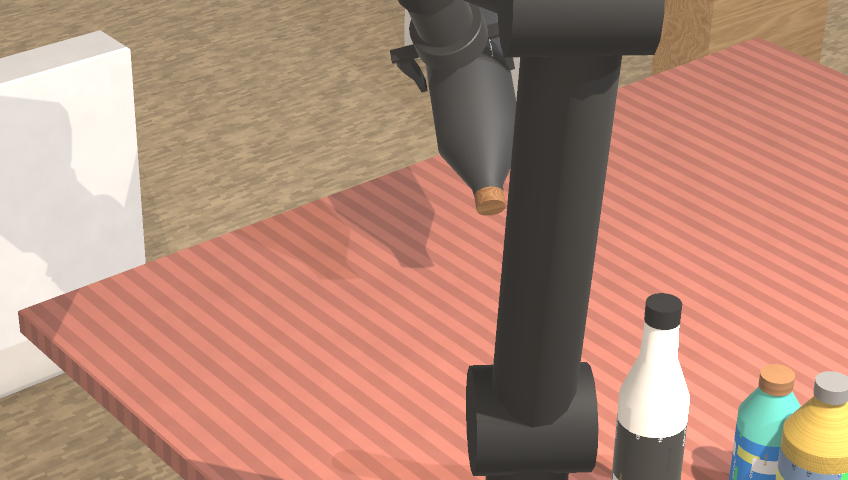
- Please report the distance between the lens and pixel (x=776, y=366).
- Approximately 5.1 feet
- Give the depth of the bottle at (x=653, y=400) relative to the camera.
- Approximately 4.9 feet
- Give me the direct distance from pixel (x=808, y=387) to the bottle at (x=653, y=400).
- Approximately 1.1 feet
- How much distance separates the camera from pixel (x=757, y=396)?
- Approximately 5.1 feet
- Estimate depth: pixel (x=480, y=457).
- Approximately 4.6 feet
